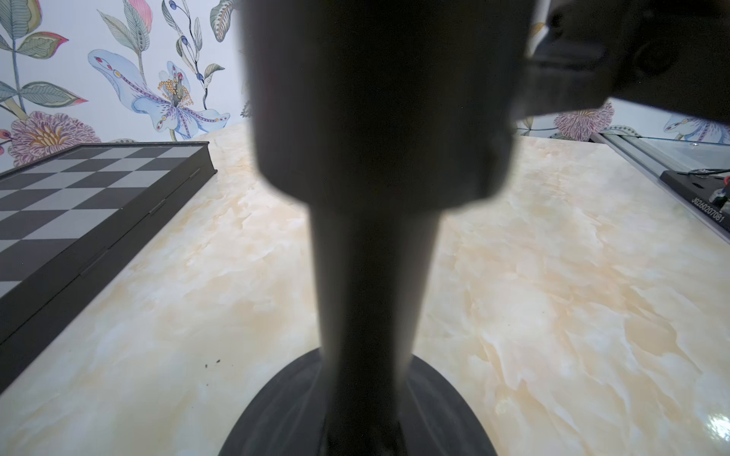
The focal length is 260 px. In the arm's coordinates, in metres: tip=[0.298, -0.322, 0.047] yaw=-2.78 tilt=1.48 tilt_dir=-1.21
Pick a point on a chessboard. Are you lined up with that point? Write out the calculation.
Chessboard: pixel (89, 201)
Spot straight below the gripper: (361, 427)
Error right in the image ≈ -0.218 m
Error up in the image ≈ 0.128 m
Image right, in the arm's axes = (cos(yaw), sin(yaw)) = (cos(-2.78), sin(-2.78)) = (-0.935, -0.354)
Image up, in the arm's axes = (-sin(yaw), cos(yaw)) = (0.354, -0.935)
Move = error right × image right + error up × image up = -0.218 × (-0.935, -0.354) + 0.128 × (0.354, -0.935) = (0.249, -0.043) m
New position = tip + move = (0.298, -0.322) + (0.249, -0.043) = (0.547, -0.365) m
Distance to move = √(0.249² + (-0.043)²) = 0.253 m
Lined up (within 0.02 m)? 0.253 ≥ 0.02, so no
